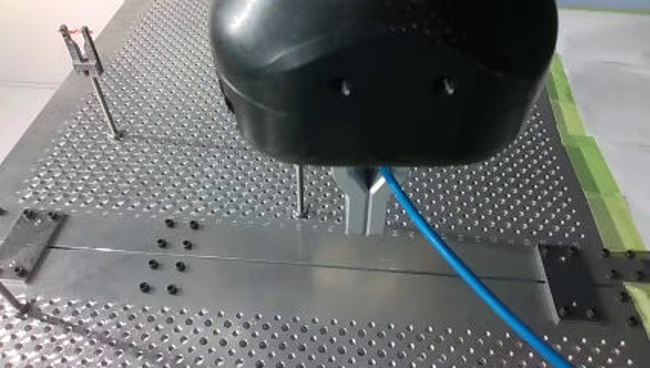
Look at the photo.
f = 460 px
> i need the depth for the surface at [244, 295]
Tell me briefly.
Estimated at 51.2 cm.
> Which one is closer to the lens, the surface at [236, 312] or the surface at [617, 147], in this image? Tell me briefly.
The surface at [236, 312], by the look of it.
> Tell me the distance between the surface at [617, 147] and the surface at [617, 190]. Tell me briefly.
Just about 9.5 cm.
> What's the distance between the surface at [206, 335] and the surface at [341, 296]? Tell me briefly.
Roughly 14.7 cm in a straight line.
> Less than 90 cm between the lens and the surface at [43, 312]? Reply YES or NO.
YES
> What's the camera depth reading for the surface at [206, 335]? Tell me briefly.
48.0 cm or so.
